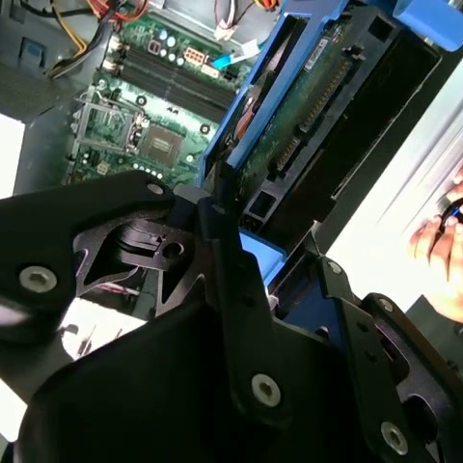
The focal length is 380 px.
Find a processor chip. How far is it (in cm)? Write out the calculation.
Position in the image: (163, 144)
Opposite edges: (145, 139), (178, 151)
Size in the image = √((178 - 145)² + (151 - 139)²) = 35 px
True size ≈ 4.0 cm
Depth = focal length · true size / size in the image = 380 · 4.0 / 35 = 43.4 cm
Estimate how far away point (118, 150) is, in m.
0.435
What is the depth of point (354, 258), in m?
0.538
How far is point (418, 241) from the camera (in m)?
0.496
